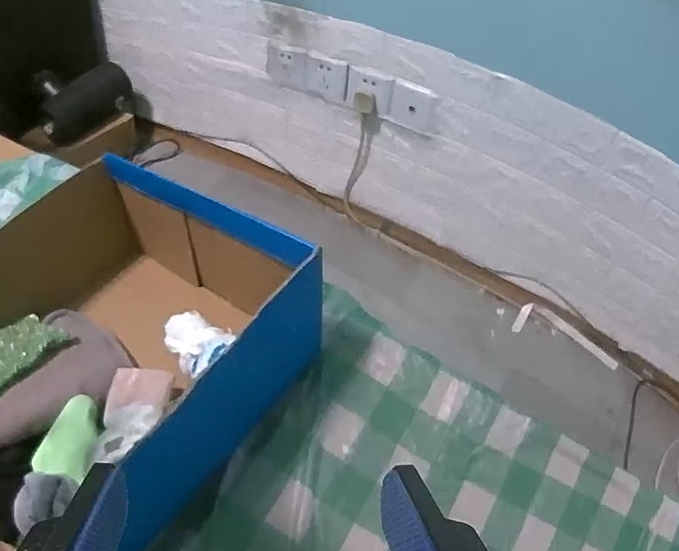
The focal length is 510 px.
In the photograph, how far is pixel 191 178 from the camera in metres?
1.108

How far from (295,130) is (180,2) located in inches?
14.43

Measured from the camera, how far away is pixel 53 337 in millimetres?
332

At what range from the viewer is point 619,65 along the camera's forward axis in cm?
59.8

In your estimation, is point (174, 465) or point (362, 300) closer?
point (174, 465)

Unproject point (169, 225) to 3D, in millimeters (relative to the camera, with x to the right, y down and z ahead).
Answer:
(-136, -43, 396)

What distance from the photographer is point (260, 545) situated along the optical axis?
0.958ft

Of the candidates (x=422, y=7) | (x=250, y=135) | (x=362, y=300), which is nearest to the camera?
(x=422, y=7)

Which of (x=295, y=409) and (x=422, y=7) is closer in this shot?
(x=295, y=409)

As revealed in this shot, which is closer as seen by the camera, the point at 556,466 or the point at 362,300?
the point at 556,466

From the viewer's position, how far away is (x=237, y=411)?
0.976ft

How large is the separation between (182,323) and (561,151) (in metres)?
0.648

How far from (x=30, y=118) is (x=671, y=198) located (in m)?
1.287

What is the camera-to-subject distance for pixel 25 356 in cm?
31.1

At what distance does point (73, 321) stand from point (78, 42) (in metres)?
0.954

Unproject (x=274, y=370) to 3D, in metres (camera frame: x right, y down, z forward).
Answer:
(-0.041, 0.061, 0.317)

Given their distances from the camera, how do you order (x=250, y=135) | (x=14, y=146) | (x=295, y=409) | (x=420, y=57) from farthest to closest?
1. (x=250, y=135)
2. (x=420, y=57)
3. (x=14, y=146)
4. (x=295, y=409)

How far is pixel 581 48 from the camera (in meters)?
0.616

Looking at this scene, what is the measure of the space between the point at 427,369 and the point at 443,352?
502mm

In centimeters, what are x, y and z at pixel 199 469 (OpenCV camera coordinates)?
(-8.5, 11.9, 28.6)

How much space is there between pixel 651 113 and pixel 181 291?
674mm

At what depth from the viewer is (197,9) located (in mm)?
899

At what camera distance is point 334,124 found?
0.942m
